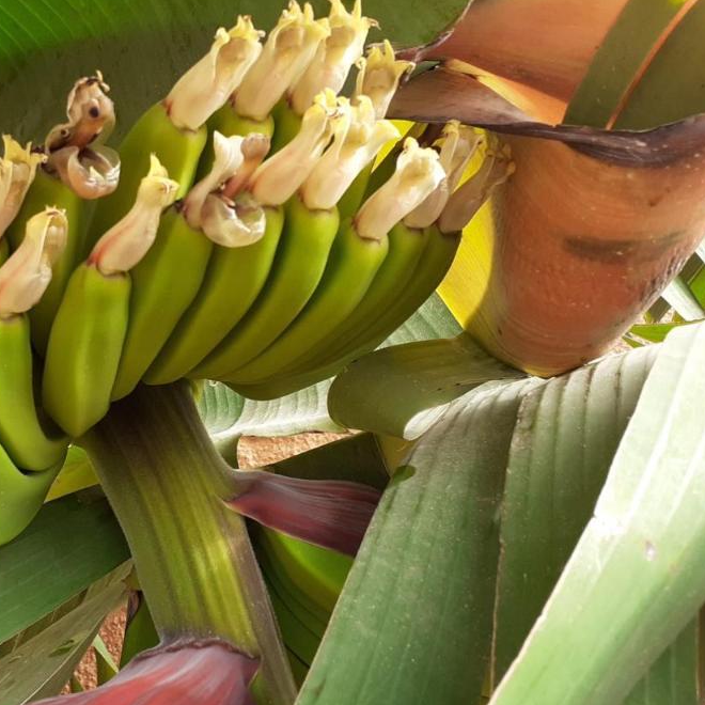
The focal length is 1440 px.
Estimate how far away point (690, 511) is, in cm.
48.3
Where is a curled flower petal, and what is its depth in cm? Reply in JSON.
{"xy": [307, 507], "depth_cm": 68.8}
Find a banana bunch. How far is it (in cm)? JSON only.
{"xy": [192, 247], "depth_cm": 62.6}
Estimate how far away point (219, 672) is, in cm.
61.7
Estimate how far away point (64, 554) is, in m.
0.696
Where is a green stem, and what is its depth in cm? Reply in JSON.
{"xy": [186, 531], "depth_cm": 67.4}
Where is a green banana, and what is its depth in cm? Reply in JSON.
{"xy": [304, 245], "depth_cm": 63.5}
